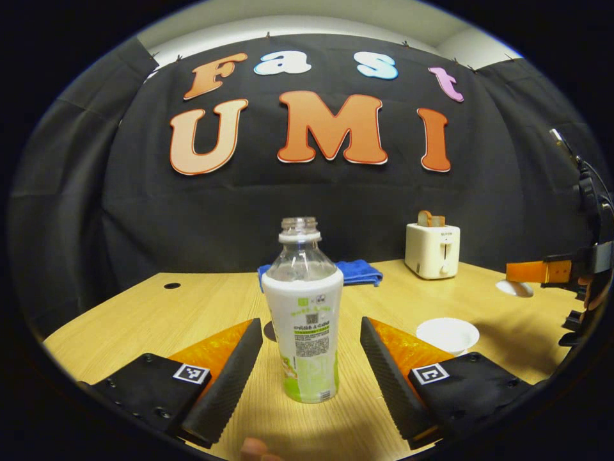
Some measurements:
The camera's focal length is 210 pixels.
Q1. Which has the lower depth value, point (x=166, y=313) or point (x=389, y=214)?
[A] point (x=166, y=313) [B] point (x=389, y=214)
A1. [A] point (x=166, y=313)

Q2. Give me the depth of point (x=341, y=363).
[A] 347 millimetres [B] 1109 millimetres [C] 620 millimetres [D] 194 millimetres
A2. [D] 194 millimetres

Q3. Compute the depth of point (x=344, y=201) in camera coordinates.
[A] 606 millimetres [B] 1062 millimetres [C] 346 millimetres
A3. [A] 606 millimetres

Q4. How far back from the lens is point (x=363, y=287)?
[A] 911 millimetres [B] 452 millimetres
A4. [B] 452 millimetres

